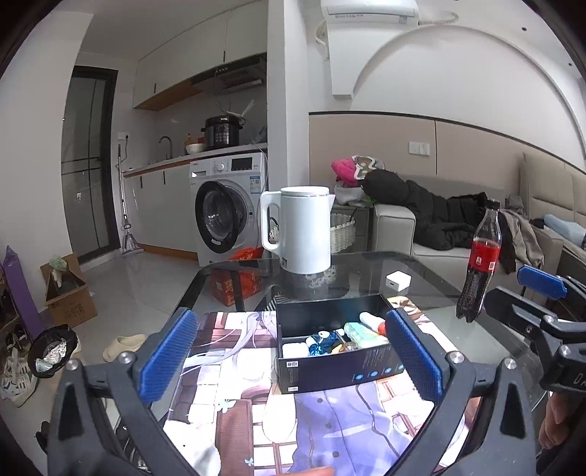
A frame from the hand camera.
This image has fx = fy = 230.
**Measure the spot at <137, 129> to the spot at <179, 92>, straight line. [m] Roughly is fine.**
0.7

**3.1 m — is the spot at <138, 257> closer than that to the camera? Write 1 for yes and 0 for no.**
1

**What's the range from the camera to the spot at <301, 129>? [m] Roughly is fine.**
1.5

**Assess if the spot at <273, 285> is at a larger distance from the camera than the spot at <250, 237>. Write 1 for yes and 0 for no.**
0

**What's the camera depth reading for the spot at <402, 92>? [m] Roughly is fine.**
1.3

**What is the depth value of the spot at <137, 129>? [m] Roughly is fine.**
1.9

